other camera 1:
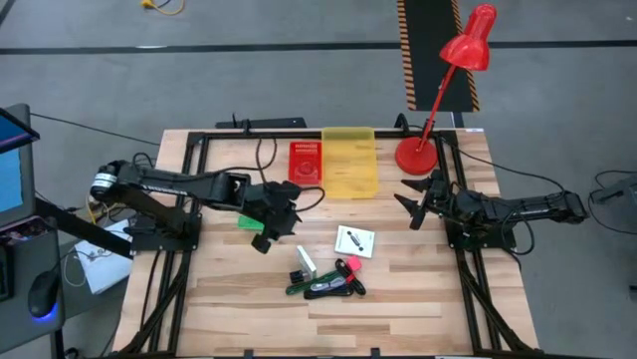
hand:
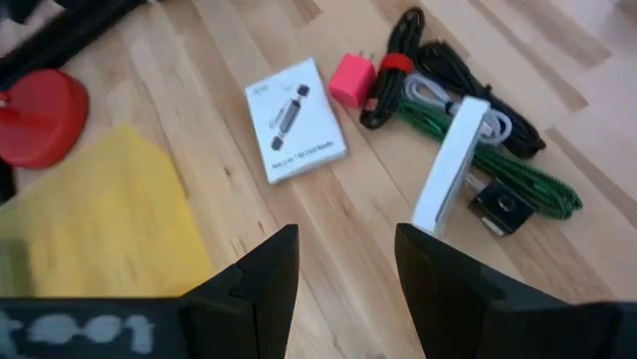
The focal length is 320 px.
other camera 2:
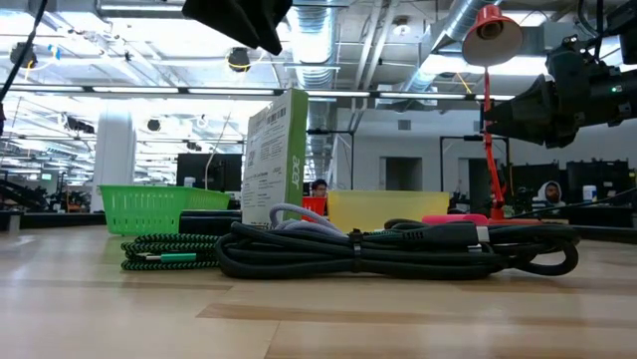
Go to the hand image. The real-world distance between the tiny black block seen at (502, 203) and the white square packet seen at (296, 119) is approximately 0.21 meters.
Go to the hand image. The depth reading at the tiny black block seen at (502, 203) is 0.25 meters.
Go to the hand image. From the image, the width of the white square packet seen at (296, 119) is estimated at 0.08 meters.
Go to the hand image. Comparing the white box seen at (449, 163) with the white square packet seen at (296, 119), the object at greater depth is the white square packet.
